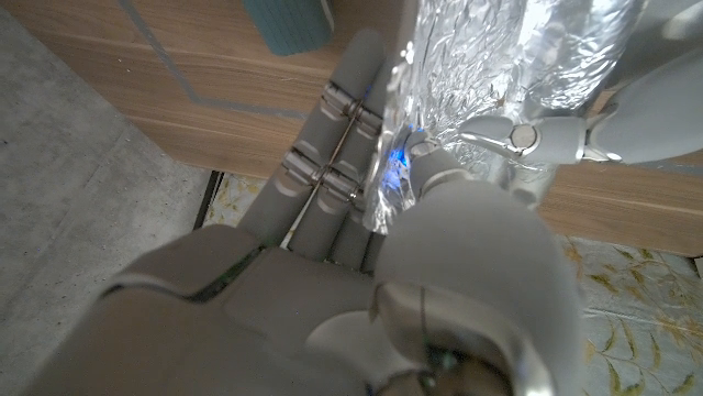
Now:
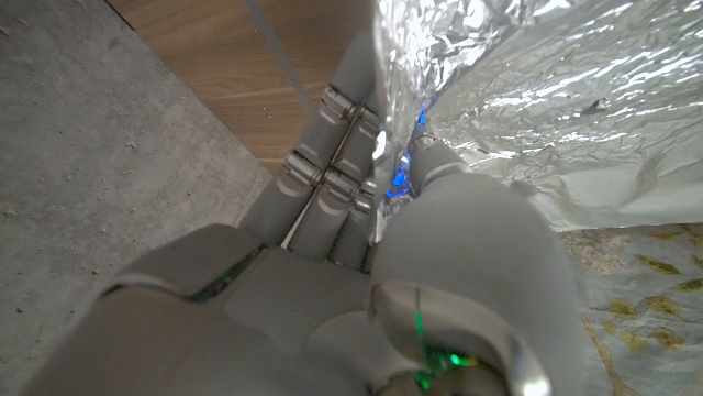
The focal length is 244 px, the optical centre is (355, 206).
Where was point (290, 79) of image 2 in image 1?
[146, 37]
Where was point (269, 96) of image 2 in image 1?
[124, 48]
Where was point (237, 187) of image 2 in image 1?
[91, 144]
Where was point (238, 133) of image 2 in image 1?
[91, 81]
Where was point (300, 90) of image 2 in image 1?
[160, 52]
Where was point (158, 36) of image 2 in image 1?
out of view
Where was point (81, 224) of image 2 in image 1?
out of view
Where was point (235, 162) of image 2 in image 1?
[88, 114]
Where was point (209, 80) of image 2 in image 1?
[34, 8]
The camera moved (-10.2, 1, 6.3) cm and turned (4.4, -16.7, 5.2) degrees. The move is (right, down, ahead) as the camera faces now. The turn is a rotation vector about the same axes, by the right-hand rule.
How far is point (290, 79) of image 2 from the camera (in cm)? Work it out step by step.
Same point in image 1: (146, 37)
Lens distortion: small, but non-square pixels can throw off triangulation
Depth ~ 37.6 cm
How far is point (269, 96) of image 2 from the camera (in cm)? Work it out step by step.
Same point in image 1: (124, 48)
Lens distortion: small, but non-square pixels can throw off triangulation
Depth ~ 41.5 cm
